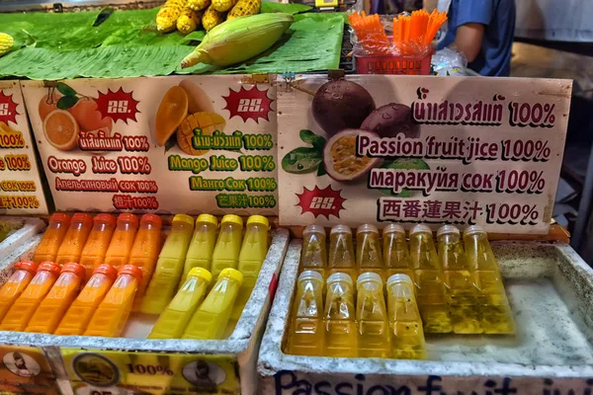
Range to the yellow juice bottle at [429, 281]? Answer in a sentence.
In camera coordinates, the yellow juice bottle at [429, 281] has a depth of 41.6 inches.
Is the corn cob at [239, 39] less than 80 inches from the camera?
Yes.
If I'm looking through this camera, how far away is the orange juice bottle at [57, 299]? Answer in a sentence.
The distance between the lens and the orange juice bottle at [57, 299] is 41.2 inches.
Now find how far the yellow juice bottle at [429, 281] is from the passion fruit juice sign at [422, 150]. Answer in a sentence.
In the real scene, the passion fruit juice sign at [422, 150] and the yellow juice bottle at [429, 281] are separated by 8.7 inches, point to point.
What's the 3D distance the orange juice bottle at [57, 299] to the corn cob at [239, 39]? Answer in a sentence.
The 3D distance between the orange juice bottle at [57, 299] and the corn cob at [239, 39] comes to 21.2 inches.
